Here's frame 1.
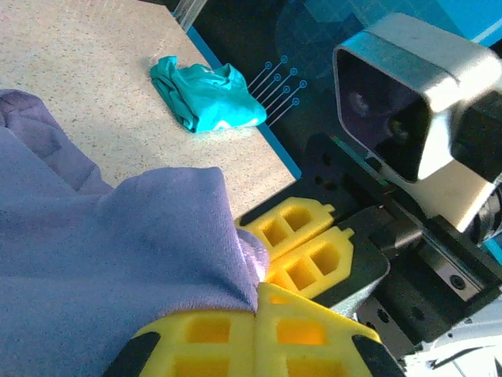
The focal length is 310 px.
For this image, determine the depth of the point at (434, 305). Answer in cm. 12.0 cm
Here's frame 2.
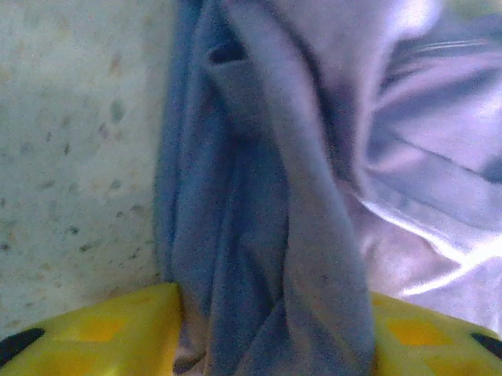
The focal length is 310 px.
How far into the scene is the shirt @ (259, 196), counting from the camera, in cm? 9.3 cm
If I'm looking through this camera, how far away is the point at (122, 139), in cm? 8.1 cm
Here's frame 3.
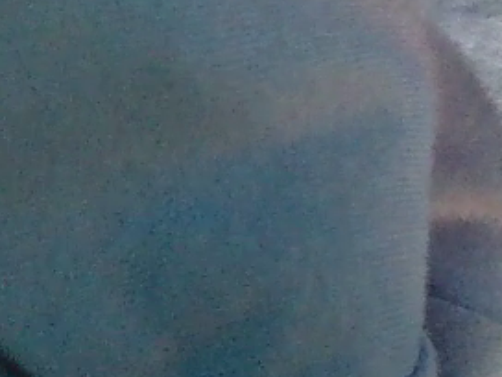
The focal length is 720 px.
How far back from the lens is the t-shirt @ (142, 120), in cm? 10.5 cm
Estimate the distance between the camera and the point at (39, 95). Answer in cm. 10.5 cm
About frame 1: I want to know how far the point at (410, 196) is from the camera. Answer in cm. 13.5 cm
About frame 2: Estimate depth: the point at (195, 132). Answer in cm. 8.7 cm
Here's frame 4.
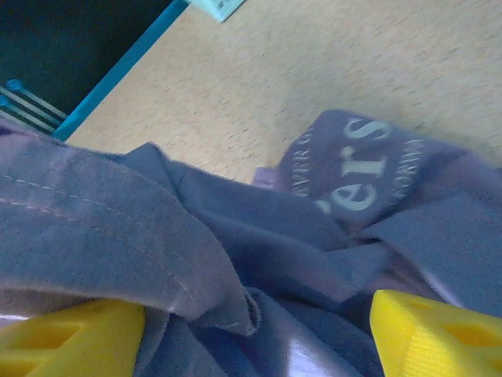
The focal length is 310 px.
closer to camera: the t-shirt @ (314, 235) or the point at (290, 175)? The t-shirt @ (314, 235)
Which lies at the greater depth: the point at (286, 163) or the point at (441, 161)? The point at (286, 163)
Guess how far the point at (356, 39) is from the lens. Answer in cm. 33.6 cm
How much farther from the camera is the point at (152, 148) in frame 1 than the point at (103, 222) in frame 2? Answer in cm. 39.2 cm
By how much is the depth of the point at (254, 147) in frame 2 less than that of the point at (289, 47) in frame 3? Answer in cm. 2.1 cm
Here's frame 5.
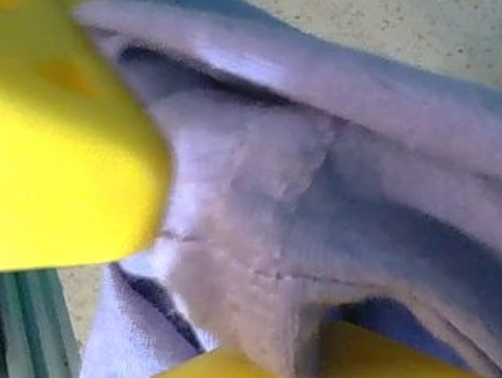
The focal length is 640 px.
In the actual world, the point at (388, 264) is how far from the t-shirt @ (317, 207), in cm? 1.0 cm
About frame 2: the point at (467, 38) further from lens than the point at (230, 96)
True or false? True
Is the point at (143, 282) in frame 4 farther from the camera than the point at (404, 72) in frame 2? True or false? False
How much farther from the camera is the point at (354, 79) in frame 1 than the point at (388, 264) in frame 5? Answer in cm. 3.1 cm
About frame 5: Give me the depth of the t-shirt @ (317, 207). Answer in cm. 6.7 cm
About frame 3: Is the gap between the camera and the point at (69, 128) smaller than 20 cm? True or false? True
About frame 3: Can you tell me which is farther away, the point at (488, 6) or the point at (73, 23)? The point at (488, 6)
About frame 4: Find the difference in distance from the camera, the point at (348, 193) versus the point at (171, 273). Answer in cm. 14.7 cm
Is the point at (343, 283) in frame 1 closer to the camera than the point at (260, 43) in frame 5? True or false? False
